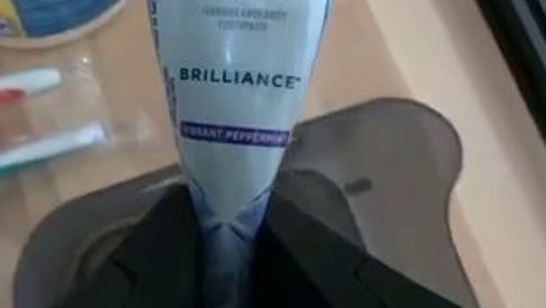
From the camera's viewpoint, the farther of the spot at (255,206) and the spot at (357,156) is the spot at (357,156).
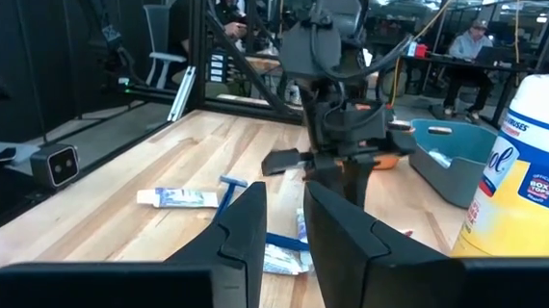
From the camera's viewpoint, the farther of the spot at (514,213) and the spot at (49,34) is the spot at (49,34).
